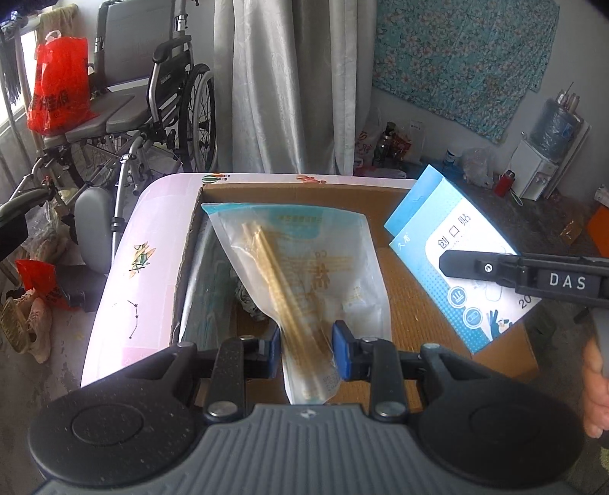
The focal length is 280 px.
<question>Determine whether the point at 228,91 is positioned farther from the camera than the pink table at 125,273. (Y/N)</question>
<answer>Y</answer>
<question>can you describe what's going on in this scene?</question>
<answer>a gripper with black jaws and blue tips is at a pale pink table, around a clear packet with long tan sticks inside. behind the packet is a cardboard box, and on the right a hand holds a black tool marked 'das' by a blue and white packet. the room around it is cluttered, with a wheelchair, a grey curtain and a patterned teal cloth on the wall.</answer>
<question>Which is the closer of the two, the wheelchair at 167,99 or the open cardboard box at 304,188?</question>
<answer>open cardboard box</answer>
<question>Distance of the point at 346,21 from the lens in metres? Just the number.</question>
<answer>0.535</answer>
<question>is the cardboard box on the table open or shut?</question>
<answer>the cardboard box is open.</answer>
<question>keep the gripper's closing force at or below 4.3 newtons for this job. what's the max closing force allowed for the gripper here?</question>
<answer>the closing force is capped at 4.3 newtons.</answer>
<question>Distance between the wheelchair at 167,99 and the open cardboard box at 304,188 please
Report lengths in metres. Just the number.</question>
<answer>0.763</answer>
